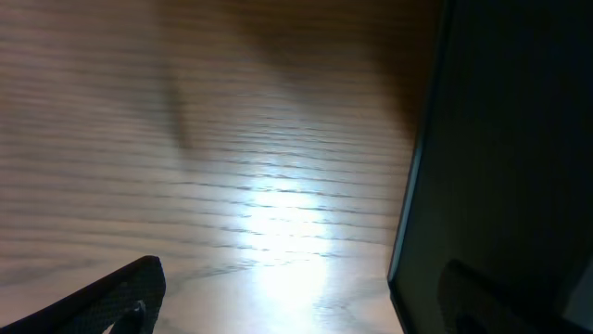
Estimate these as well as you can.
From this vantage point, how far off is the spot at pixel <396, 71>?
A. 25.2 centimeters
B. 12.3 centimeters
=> B. 12.3 centimeters
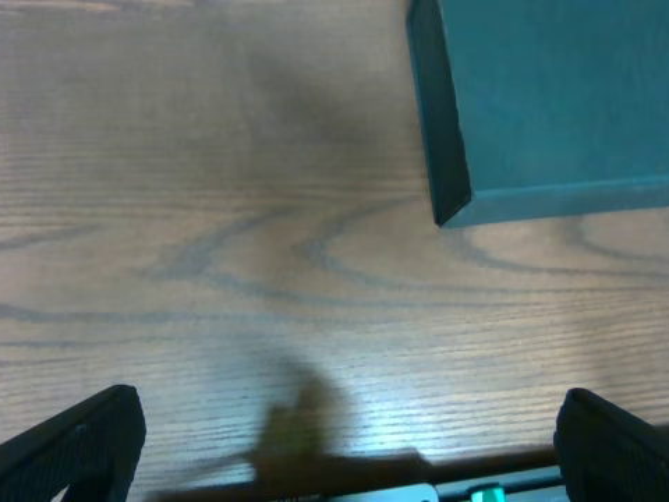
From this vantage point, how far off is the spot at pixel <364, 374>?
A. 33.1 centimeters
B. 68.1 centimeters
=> A. 33.1 centimeters
